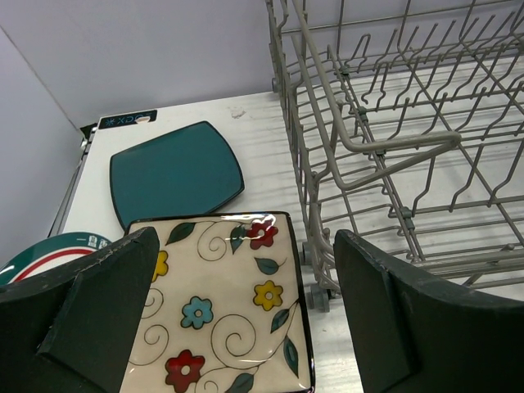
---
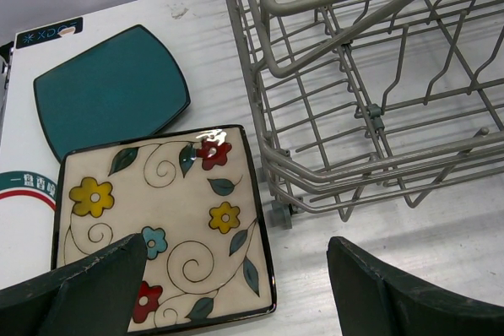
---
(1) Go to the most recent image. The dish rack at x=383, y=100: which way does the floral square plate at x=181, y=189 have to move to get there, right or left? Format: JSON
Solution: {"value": "right"}
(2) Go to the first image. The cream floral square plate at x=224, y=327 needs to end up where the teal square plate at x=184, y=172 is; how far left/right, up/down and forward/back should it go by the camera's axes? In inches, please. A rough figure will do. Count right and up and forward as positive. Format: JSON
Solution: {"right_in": -3, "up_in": 7, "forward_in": 5}
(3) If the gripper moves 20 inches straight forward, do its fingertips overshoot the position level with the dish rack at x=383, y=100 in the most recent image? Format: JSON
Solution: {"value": true}
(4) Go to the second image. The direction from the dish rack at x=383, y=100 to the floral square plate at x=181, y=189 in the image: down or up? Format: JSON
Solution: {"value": "down"}
